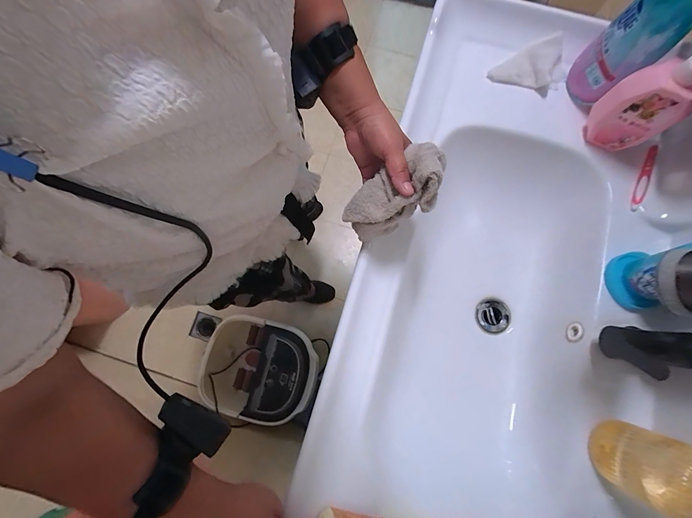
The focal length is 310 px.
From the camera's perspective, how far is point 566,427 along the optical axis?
17.73 inches

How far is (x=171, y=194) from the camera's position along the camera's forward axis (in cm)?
19.1

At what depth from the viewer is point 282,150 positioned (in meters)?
0.307

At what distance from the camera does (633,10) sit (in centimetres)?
41.4

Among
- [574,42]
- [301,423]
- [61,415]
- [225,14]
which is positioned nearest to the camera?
[225,14]

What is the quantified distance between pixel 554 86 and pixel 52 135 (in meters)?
0.663

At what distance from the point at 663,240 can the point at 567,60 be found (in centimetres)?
33.9

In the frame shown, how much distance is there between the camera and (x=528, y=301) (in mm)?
543

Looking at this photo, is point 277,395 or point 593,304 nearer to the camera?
point 593,304

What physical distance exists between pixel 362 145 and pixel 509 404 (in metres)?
0.462

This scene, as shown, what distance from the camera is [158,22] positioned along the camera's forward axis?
0.500ft

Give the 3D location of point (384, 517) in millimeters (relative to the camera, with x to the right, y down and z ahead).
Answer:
(49, 329, 394)

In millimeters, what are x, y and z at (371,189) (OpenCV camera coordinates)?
(32, -85, 378)

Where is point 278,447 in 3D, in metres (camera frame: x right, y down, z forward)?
(-0.210, 0.586, 0.962)

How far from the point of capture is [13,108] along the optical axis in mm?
124

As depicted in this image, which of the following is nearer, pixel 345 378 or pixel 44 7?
pixel 44 7

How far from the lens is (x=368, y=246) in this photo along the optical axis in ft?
1.455

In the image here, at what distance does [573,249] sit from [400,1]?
5.406ft

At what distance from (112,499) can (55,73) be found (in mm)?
316

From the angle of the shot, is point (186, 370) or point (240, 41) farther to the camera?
point (186, 370)

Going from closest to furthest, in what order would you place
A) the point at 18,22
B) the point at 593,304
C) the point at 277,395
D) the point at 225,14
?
the point at 18,22 → the point at 225,14 → the point at 593,304 → the point at 277,395

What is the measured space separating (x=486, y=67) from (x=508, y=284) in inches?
15.03

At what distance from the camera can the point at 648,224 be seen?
471 mm
